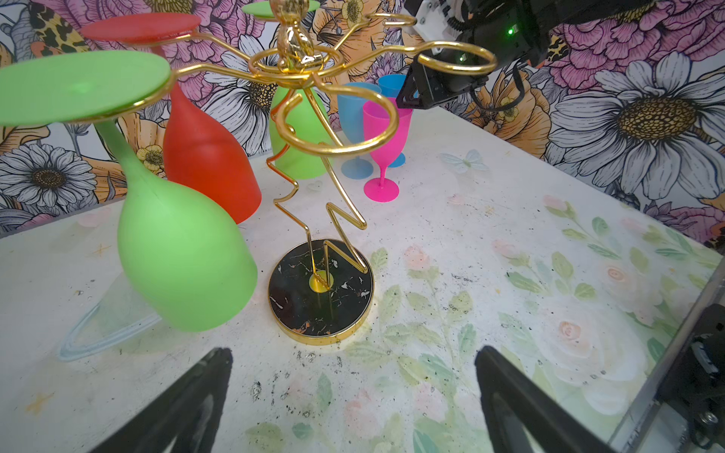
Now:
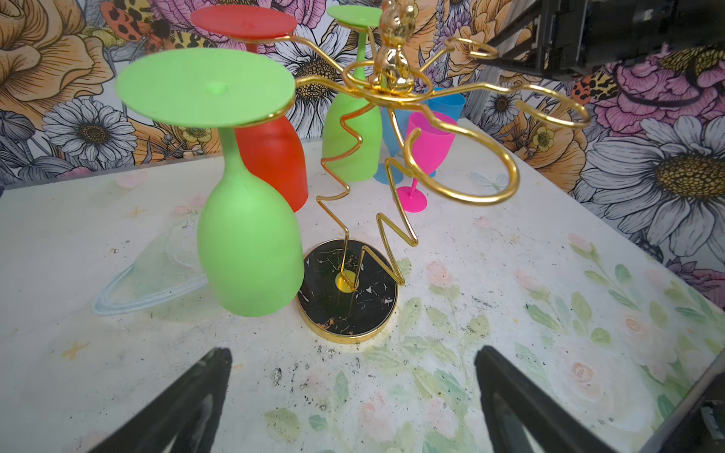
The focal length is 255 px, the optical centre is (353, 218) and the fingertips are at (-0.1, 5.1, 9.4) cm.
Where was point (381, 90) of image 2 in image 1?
[290, 72]
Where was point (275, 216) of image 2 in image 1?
[199, 218]
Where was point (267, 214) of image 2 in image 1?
[186, 218]
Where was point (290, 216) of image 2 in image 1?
[223, 218]
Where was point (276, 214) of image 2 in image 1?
[201, 216]
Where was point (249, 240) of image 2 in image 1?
[167, 247]
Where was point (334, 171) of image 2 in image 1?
[281, 169]
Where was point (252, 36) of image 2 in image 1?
[147, 37]
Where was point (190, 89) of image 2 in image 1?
[55, 92]
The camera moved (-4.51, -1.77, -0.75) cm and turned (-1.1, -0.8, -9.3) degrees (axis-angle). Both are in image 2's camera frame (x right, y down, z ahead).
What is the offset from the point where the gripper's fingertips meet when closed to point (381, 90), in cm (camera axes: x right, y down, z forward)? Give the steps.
Same point in image 1: (290, 72)
Lens distortion: small
With the camera's turn undone = (290, 72) rotated by (1.1, 0.8, 9.3) degrees = (318, 58)
Disparity in x = 318 − 381 = -63 px
Pixels from centre = 318 − 353 = -35 px
Depth = (focal length × move right − pixels from centre × move ahead) / disparity = (255 × (-4.51) − (-35) × (-0.75)) / (-63) = (-1150.05 − 26.25) / (-63) = -1176.3 / (-63) = 18.7 cm
Right of the camera ≈ 2.0 cm
Down from the camera ≈ -8.8 cm
From the fingertips = (right, down, depth) − fingertips = (2.0, -8.8, 18.7) − (-0.1, 5.1, 9.4) = (2.1, -13.9, 9.3) cm
If I closed now, would that point be between the fingertips? no
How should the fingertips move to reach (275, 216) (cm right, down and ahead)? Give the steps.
Same point in image 1: (199, 218)
Lens distortion: small
With the camera's turn undone = (199, 218) rotated by (1.1, 0.8, 9.3) degrees = (206, 189)
Disparity in x = 206 − 275 = -69 px
Pixels from centre = 206 − 353 = -147 px
Depth = (focal length × move right − pixels from centre × move ahead) / disparity = (255 × (-4.51) − (-147) × (-0.75)) / (-69) = (-1150.05 − 110.25) / (-69) = -1260.3 / (-69) = 18.3 cm
Right of the camera = (x − centre x) × depth / focal length = (275 − 353) × 18.3 / 255 = -5.6 cm
Down from the camera = (y − centre y) × depth / focal length = (216 − 218) × 18.3 / 255 = -0.1 cm
From the fingertips = (right, down, depth) − fingertips = (-5.6, -0.1, 18.3) − (-0.1, 5.1, 9.4) = (-5.5, -5.2, 8.9) cm
If I closed now, would that point be between the fingertips? no
